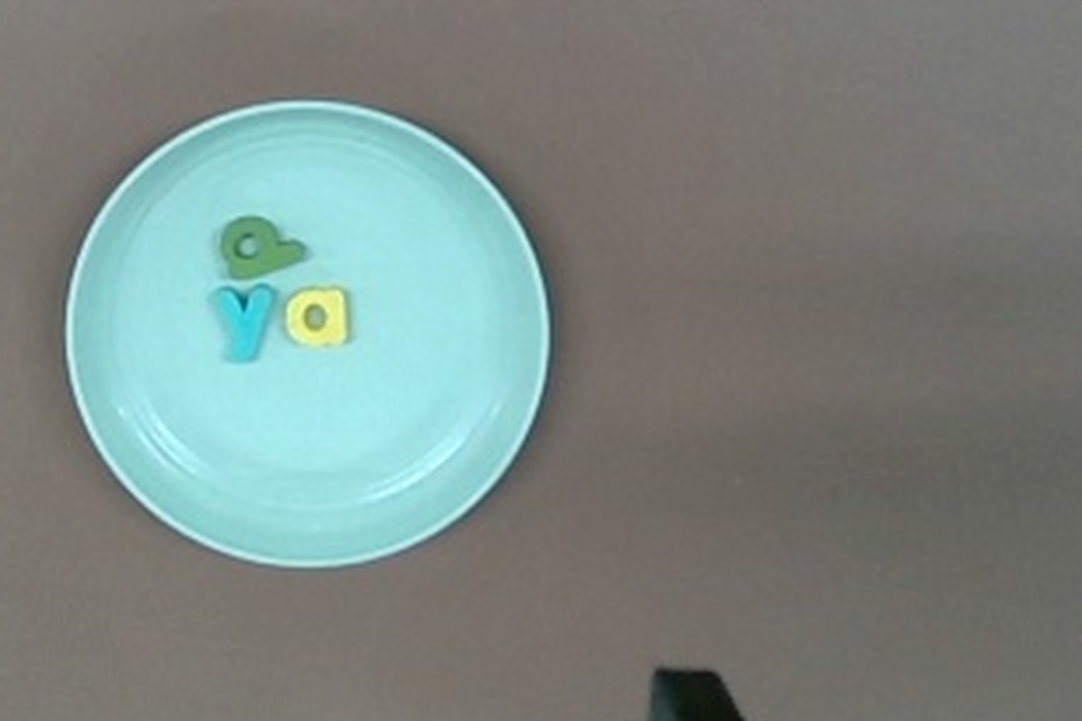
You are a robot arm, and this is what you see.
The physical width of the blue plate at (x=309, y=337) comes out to 198 mm.
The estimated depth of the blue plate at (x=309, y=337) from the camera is 576 mm.
